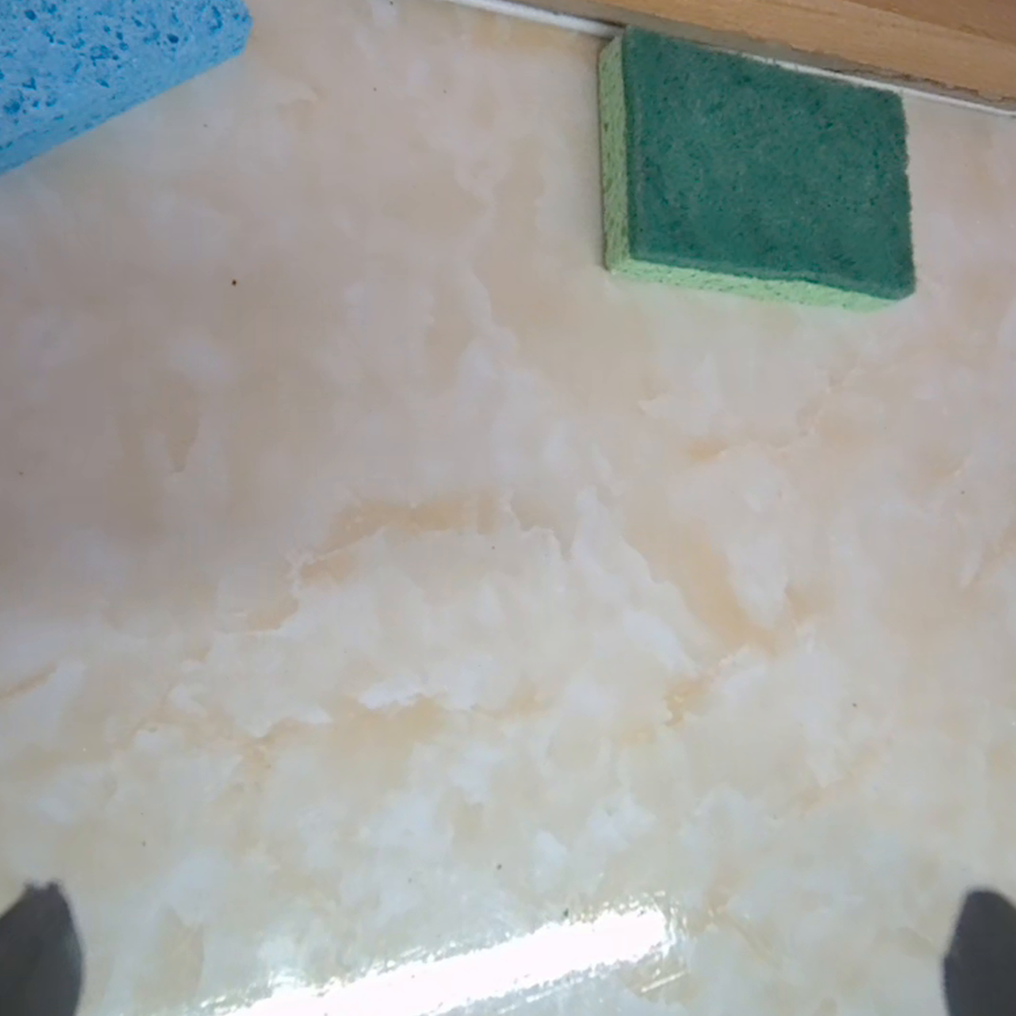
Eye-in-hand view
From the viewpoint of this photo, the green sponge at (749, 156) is 29.1 centimetres away.
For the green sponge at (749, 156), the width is 7.5 centimetres.
